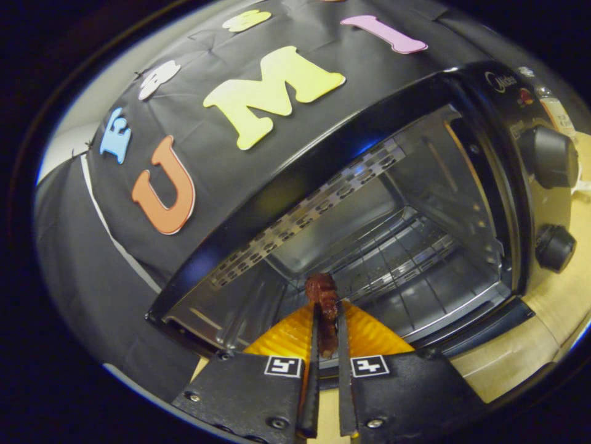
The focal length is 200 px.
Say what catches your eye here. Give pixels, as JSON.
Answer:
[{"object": "pale wooden tabletop", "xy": [571, 295]}]

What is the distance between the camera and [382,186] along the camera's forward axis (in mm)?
262

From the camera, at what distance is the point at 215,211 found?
20.92 inches

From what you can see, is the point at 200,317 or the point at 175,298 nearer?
the point at 175,298

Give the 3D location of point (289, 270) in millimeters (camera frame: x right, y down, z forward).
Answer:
(-11, 91, 320)

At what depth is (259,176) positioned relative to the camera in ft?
1.60

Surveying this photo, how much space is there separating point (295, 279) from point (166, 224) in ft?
1.73

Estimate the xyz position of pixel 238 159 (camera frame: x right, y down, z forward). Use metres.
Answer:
(-0.157, -0.187, 0.487)

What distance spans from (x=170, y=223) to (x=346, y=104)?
65.9cm

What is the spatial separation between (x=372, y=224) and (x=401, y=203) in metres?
0.06

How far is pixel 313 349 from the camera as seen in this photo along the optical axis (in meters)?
0.07

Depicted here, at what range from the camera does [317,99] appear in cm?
40.7

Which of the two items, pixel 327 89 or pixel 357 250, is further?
pixel 327 89

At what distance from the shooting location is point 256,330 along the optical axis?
0.19 m

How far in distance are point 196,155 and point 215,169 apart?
0.10 m

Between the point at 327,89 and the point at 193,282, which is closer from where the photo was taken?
the point at 193,282

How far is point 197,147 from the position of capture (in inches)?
19.74

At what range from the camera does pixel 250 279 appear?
256mm
